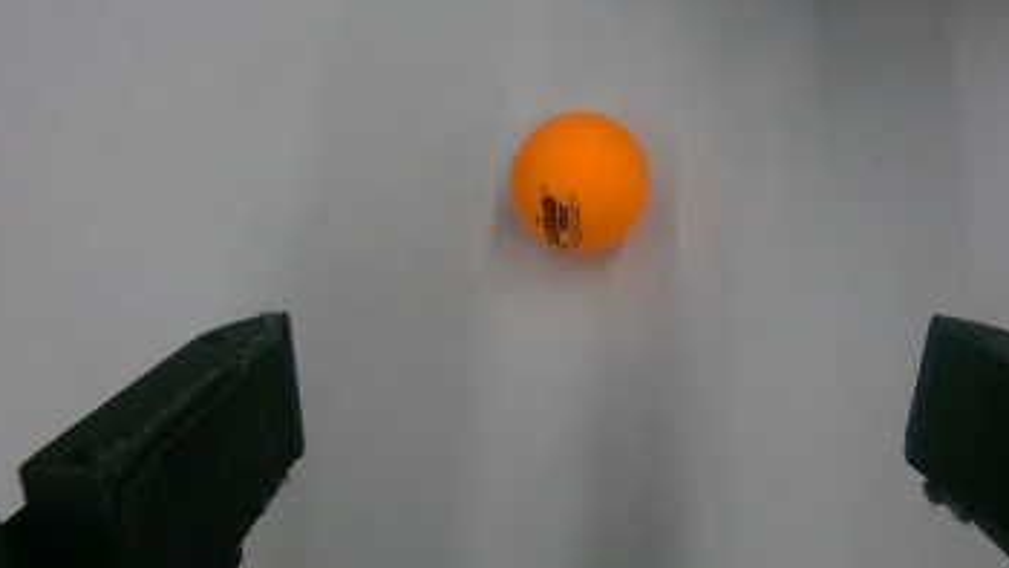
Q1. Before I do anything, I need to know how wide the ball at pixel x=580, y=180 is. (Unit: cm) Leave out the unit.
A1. 4

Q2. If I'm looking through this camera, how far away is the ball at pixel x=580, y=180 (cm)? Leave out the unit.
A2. 16

